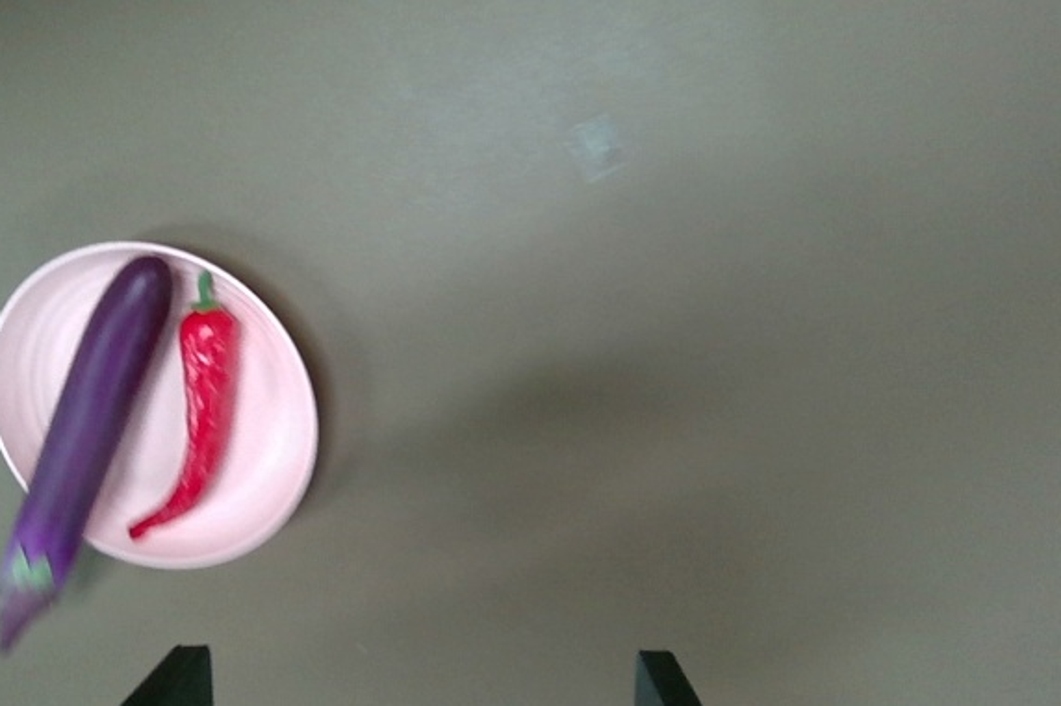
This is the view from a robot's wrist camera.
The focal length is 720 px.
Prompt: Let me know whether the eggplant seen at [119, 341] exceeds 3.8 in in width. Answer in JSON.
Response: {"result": false}

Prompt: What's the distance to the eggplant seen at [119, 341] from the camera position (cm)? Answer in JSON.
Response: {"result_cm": 39.9}

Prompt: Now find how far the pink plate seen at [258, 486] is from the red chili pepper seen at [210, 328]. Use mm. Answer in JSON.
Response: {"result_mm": 107}

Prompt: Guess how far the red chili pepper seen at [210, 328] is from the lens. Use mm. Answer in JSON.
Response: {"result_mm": 409}

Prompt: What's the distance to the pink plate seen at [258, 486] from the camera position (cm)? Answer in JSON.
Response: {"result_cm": 45.4}

